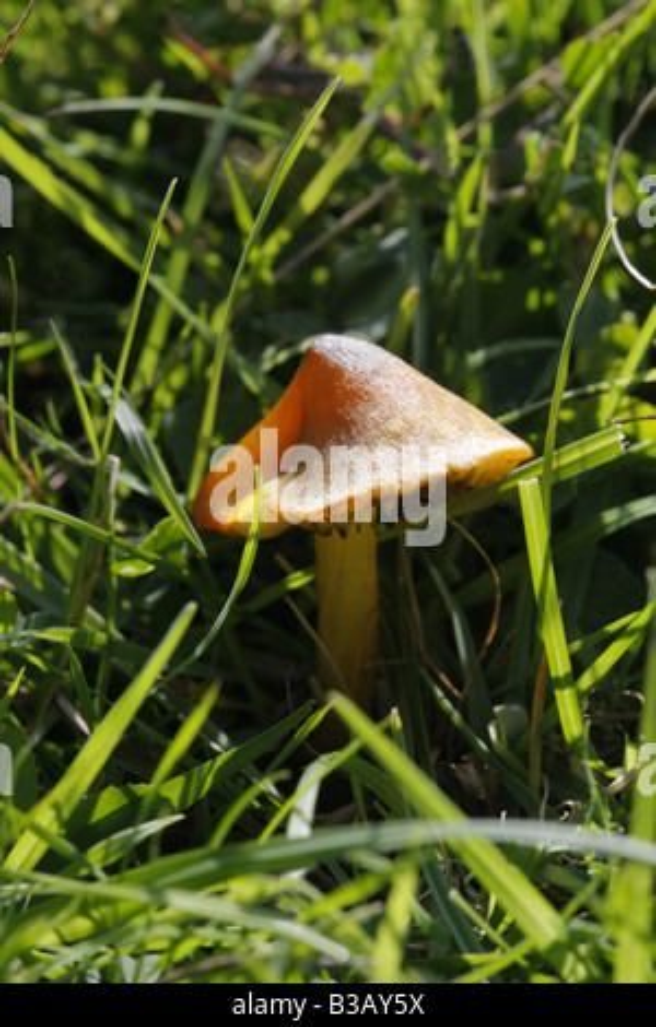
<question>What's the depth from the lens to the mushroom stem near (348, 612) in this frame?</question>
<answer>23.4 cm.</answer>
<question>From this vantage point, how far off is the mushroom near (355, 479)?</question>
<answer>20.8 cm.</answer>
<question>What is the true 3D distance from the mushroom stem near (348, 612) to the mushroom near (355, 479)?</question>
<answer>3.2 cm.</answer>
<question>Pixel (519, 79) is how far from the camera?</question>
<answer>29.3 cm.</answer>
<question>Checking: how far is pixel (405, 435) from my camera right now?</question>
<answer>21.1 cm.</answer>
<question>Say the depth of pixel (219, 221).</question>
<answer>30.7 cm.</answer>
